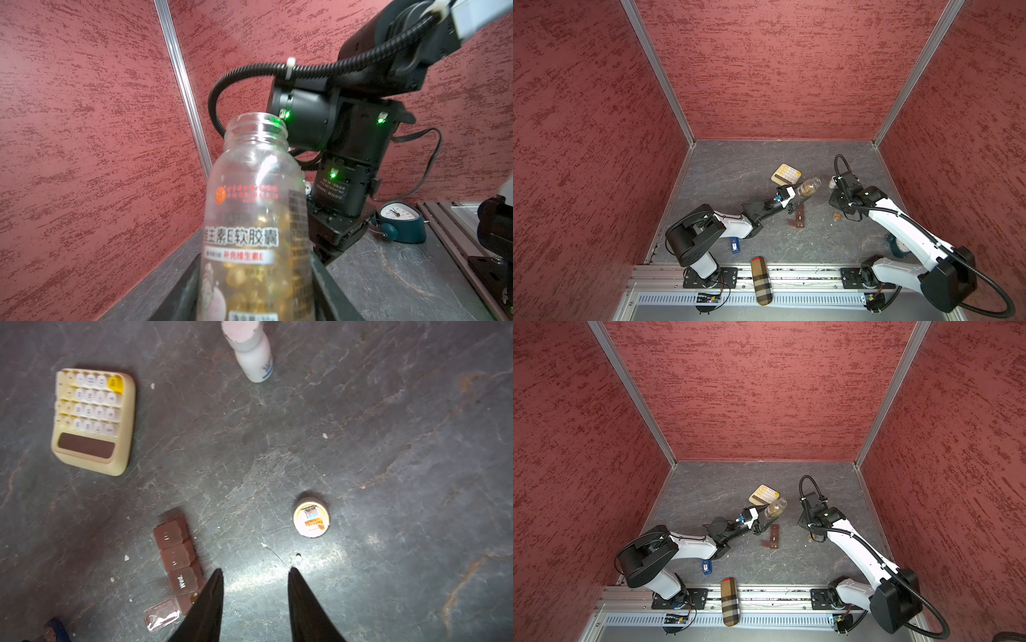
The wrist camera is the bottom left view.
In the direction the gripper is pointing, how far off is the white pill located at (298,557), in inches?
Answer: Approx. 3.4 in
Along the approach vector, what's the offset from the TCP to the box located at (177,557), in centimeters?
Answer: Approx. 10.0 cm
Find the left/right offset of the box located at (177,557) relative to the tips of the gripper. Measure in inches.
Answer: Left 3.7 in
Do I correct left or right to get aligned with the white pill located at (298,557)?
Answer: Right
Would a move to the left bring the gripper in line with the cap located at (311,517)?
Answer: No
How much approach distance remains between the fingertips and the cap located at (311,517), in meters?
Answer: Approx. 0.092 m
